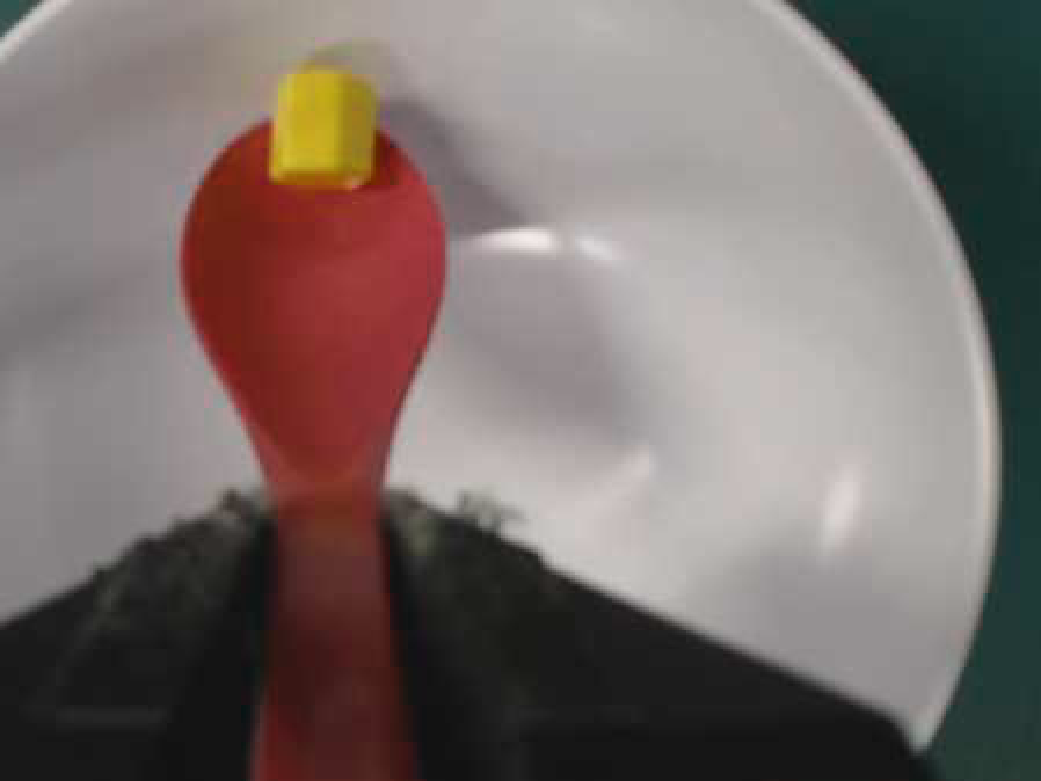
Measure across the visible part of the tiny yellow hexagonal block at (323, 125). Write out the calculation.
True size ≈ 1.5 cm
Edge pixels: (320, 187), (326, 67)
Apparent size = sqrt((326 - 320)^2 + (187 - 67)^2) = 120 px
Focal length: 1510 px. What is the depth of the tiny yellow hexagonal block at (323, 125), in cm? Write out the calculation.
Distance = focal length * true size / apparent size = 1510 * 1.5 / 120 = 18.9 cm
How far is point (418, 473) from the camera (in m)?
0.247
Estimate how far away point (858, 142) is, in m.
0.194
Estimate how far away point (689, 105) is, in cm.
21.5
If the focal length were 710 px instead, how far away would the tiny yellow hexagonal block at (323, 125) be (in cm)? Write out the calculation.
Distance = focal length * true size / apparent size = 710 * 1.5 / 120 = 8.9 cm
